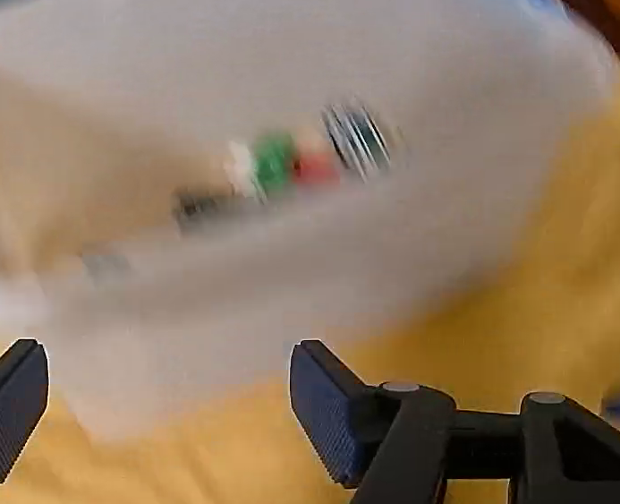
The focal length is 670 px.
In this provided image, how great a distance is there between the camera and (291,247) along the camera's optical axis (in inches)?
8.87

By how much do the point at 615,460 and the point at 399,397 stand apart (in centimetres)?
4.0

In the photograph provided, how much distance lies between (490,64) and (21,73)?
0.23 meters

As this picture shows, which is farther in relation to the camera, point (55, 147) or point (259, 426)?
point (55, 147)

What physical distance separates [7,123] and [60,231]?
77mm

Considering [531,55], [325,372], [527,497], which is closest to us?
[527,497]

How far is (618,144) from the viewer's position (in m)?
0.40

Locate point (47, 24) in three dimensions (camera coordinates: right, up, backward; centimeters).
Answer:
(-12.2, 10.8, -28.4)

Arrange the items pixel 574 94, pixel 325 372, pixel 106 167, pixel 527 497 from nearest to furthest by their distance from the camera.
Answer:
1. pixel 527 497
2. pixel 325 372
3. pixel 574 94
4. pixel 106 167

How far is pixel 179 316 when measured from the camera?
225 mm

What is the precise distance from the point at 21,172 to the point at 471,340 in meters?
0.25

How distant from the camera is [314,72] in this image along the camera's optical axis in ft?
1.27

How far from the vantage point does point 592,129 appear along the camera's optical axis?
0.41 metres

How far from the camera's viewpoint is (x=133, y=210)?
368 millimetres

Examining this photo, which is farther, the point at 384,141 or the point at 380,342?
the point at 384,141

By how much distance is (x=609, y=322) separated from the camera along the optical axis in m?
0.33

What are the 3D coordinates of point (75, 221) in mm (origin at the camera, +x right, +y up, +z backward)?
(-133, 17, -364)

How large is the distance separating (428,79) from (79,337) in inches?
9.74

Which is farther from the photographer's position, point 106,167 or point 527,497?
point 106,167

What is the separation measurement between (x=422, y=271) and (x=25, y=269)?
208 mm

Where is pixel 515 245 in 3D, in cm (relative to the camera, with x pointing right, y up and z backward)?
(11.2, 0.2, -34.9)

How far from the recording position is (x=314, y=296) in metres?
0.26

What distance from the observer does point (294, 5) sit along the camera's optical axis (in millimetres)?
348
